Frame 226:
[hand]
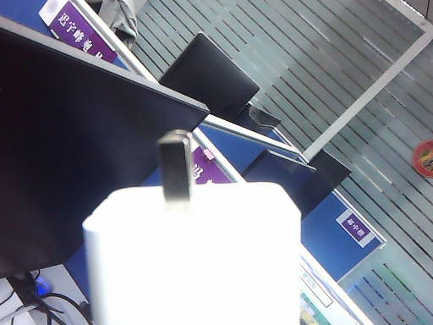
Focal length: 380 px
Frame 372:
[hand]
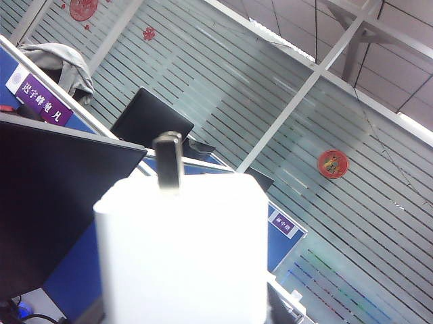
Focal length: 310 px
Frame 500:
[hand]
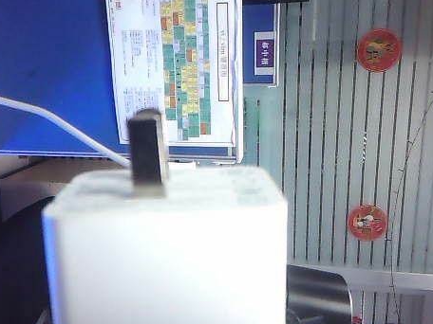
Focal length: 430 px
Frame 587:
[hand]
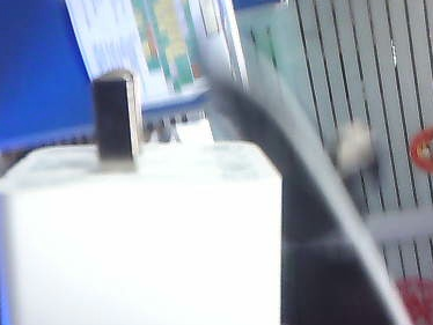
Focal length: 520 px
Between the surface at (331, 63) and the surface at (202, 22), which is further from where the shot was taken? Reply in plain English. Farther: the surface at (331, 63)
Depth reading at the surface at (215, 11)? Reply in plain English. It's about 61 cm away.
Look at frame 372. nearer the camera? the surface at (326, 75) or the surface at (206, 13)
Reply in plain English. Pretty sure it's the surface at (326, 75).
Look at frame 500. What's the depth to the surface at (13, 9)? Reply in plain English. Its depth is about 65 cm.
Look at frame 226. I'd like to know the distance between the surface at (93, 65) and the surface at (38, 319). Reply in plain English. My estimate is 52 cm.
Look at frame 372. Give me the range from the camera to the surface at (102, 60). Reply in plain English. Roughly 212 cm from the viewpoint.
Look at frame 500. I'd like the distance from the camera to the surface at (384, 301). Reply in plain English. 170 cm or so.
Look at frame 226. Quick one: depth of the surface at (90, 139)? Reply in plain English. Around 43 cm.
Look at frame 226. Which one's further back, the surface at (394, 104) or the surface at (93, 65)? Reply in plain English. I think the surface at (394, 104).
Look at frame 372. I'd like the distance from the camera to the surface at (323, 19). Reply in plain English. Estimated at 261 cm.
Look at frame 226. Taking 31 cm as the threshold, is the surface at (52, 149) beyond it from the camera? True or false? true
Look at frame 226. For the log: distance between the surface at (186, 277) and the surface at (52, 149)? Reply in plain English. About 36 cm.
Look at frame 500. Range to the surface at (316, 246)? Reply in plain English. Close to 171 cm.
